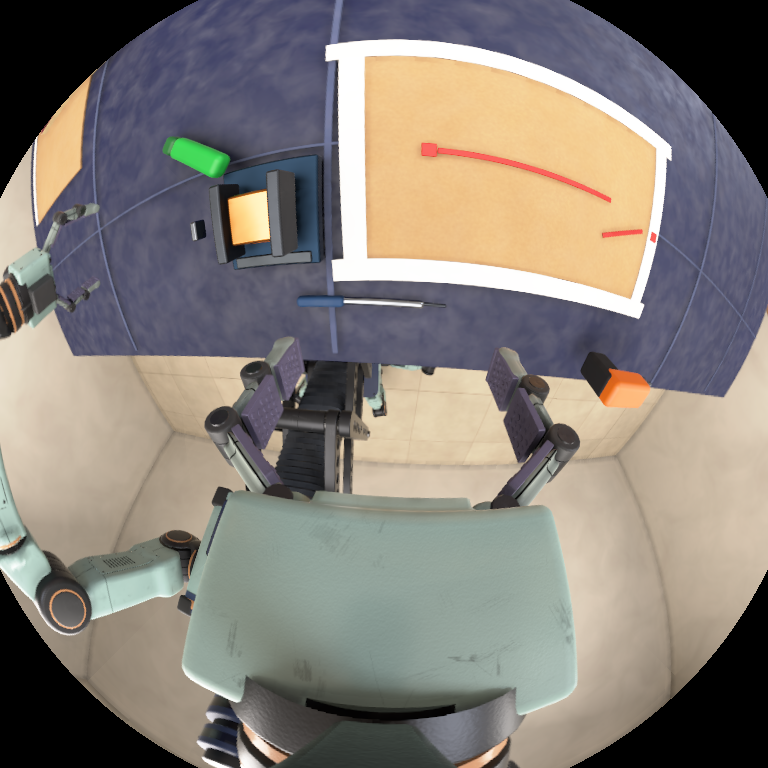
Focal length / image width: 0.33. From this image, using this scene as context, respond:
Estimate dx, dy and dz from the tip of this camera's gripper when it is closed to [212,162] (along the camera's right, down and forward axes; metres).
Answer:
(-0.207, -0.244, 0.032)

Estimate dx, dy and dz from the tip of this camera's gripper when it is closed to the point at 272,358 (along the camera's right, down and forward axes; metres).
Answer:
(-0.060, 0.003, -0.024)

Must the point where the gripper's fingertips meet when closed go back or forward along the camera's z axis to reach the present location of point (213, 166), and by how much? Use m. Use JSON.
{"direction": "forward", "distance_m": 0.036}

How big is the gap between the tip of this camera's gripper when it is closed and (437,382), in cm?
128.5

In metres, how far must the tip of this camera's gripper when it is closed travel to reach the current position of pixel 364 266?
0.217

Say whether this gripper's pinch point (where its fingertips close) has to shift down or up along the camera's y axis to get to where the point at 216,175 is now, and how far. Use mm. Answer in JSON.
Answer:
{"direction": "up", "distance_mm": 235}

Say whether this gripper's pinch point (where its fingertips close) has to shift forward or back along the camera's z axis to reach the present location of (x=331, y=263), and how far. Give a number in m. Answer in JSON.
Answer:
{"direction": "forward", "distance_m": 0.170}

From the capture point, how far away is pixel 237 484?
1.654m

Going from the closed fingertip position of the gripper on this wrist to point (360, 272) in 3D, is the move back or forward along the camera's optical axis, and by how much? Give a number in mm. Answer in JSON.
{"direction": "forward", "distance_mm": 172}

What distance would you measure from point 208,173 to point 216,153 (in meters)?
0.027

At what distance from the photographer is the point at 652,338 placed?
1.061 ft

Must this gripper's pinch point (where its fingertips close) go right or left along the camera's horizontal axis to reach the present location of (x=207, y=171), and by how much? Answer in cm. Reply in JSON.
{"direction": "left", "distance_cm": 21.7}

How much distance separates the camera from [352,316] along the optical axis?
1.197ft

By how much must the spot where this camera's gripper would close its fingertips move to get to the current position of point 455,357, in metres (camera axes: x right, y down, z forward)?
(0.108, -0.028, 0.261)

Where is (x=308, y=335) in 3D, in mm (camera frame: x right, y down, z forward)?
(-119, -76, 388)

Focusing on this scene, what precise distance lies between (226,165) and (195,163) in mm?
48

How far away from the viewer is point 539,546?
39 millimetres

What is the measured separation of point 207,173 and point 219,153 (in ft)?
0.094

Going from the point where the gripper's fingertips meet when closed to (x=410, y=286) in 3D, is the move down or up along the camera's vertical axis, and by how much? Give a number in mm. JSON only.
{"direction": "up", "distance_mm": 118}

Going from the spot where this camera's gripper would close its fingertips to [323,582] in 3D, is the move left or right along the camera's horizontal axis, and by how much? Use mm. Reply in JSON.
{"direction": "left", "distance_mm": 18}
